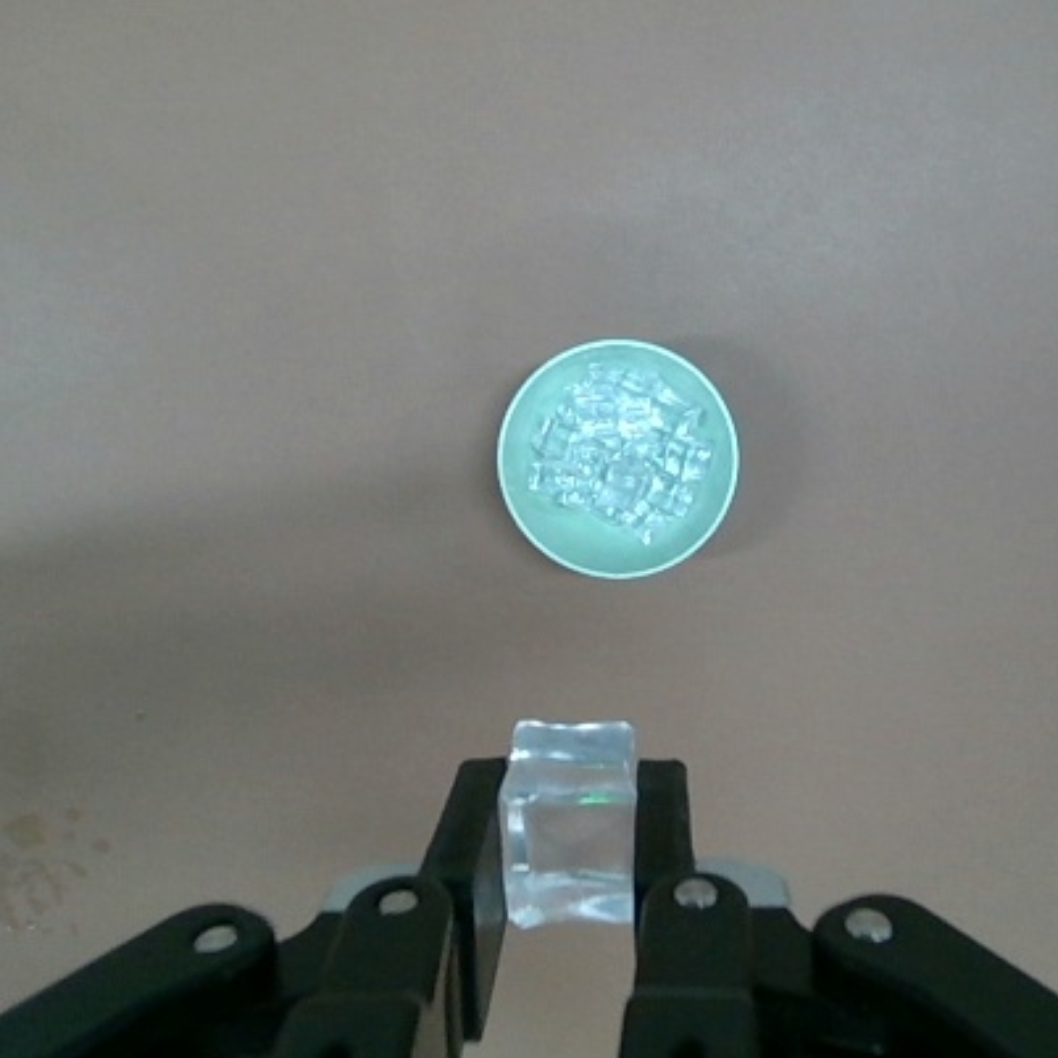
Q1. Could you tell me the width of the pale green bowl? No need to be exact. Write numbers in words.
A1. fourteen centimetres

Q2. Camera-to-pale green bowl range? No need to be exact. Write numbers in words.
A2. sixty centimetres

